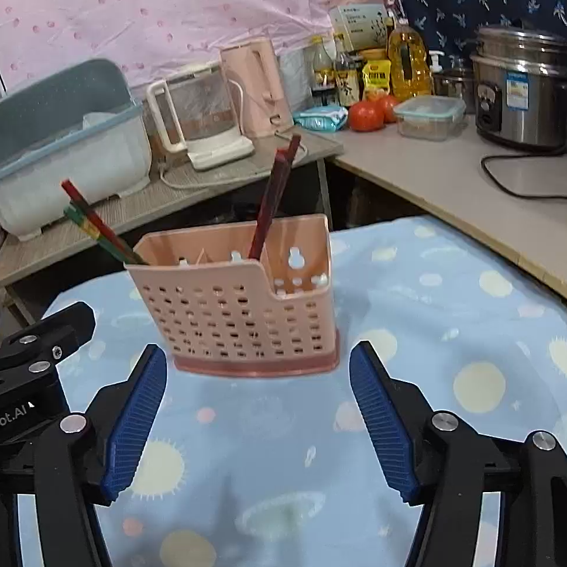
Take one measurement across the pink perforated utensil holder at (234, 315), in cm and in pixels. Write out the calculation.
Real size ≈ 15.9 cm
Edges: (224, 224), (240, 376)
Size in pixels = √((240 - 224)² + (376 - 224)²) = 153 px
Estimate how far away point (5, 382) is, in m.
0.085
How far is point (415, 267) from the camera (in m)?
0.454
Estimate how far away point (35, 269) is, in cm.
60.1
